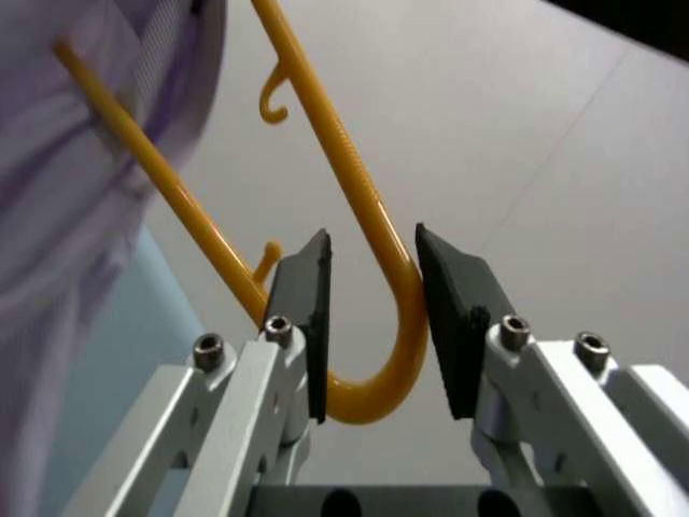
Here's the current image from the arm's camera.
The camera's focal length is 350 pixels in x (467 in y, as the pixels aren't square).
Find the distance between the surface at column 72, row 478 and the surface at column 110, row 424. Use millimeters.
84 millimeters
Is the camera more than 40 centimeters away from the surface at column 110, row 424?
yep
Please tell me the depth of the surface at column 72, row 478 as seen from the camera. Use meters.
0.627 meters
